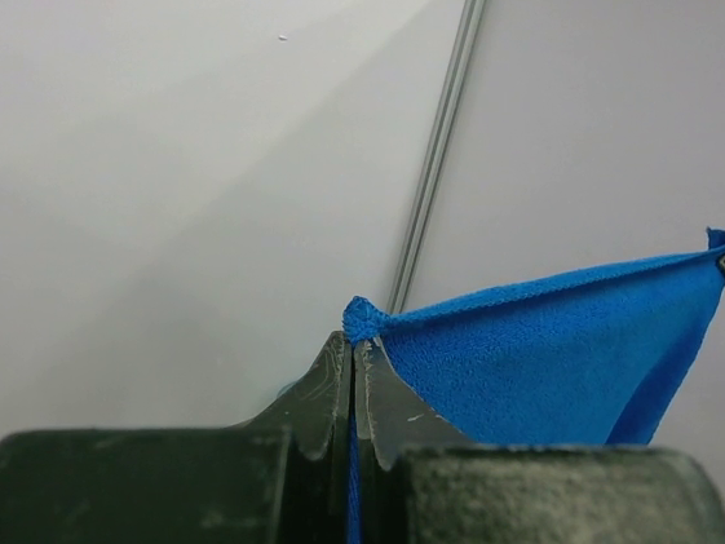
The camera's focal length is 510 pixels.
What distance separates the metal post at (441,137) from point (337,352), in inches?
36.5 inches.
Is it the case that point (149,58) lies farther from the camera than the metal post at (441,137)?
No.
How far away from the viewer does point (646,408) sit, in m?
0.321 meters.
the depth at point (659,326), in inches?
11.4 inches.
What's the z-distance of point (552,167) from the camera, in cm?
85.5 centimeters.
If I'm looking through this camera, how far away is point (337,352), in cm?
12.5 centimeters.
